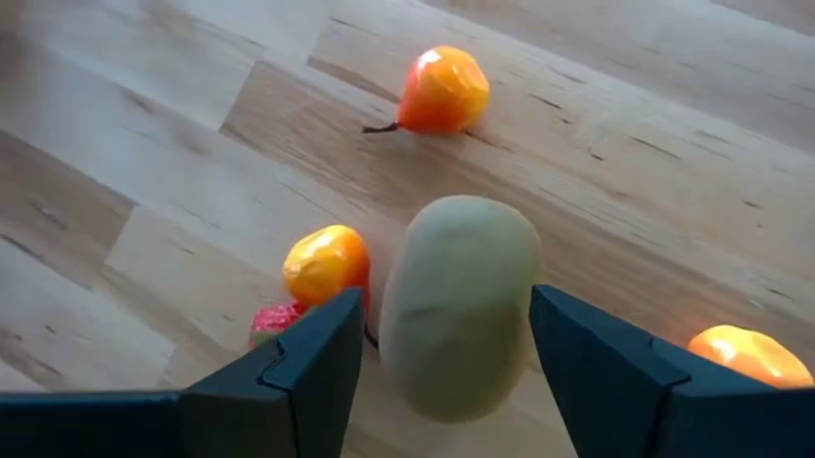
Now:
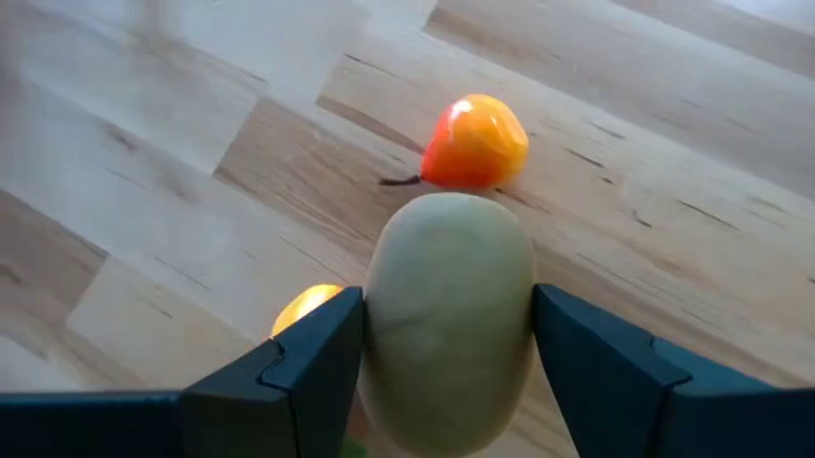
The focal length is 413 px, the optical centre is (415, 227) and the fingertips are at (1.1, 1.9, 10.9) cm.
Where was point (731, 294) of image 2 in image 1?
[675, 217]
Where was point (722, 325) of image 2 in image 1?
[667, 244]
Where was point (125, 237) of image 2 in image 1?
[150, 187]
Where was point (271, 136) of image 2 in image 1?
[269, 95]
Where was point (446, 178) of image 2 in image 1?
[419, 125]
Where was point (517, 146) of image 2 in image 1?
[479, 93]
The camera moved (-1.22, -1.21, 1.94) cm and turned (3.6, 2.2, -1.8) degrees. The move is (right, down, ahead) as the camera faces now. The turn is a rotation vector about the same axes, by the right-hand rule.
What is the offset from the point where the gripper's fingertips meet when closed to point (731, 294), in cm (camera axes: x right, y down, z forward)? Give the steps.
In image 1: (675, 217)
Lens distortion: small
Corrected for the turn = (675, 217) rotated by (-3.6, -2.2, 1.8) degrees = (653, 251)
Parallax in x = 653 − 731 = -78 px
Pixels from centre = 653 − 415 = 238 px
Depth = (focal length × move right − pixels from centre × move ahead) ÷ parallax = (413 × (-1.22) − 238 × 1.94) ÷ (-78) = (-503.86 − 461.72) ÷ (-78) = -965.58 ÷ (-78) = 12.4 cm
Right of the camera = (x − centre x) × depth ÷ focal length = (731 − 415) × 12.4 ÷ 413 = 9.5 cm
Down from the camera = (y − centre y) × depth ÷ focal length = (294 − 227) × 12.4 ÷ 413 = 2.0 cm
From the fingertips = (right, down, depth) − fingertips = (9.5, 2.0, 12.4) − (1.1, 1.9, 10.9) = (8.4, 0.1, 1.5) cm
Between the fingers? no
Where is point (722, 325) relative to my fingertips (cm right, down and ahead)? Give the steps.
In image 1: (667, 244)
Lens distortion: small
Corrected for the turn = (667, 244) rotated by (-3.6, -2.2, 1.8) degrees = (646, 277)
Parallax in x = 646 − 722 = -76 px
Pixels from centre = 646 − 415 = 231 px
Depth = (focal length × move right − pixels from centre × move ahead) ÷ parallax = (413 × (-1.22) − 231 × 1.94) ÷ (-76) = (-503.86 − 448.14) ÷ (-76) = -952 ÷ (-76) = 12.5 cm
Right of the camera = (x − centre x) × depth ÷ focal length = (722 − 415) × 12.5 ÷ 413 = 9.3 cm
Down from the camera = (y − centre y) × depth ÷ focal length = (325 − 227) × 12.5 ÷ 413 = 3.0 cm
From the fingertips = (right, down, depth) − fingertips = (9.3, 3.0, 12.5) − (1.1, 1.9, 10.9) = (8.2, 1.1, 1.6) cm
Between the fingers? no
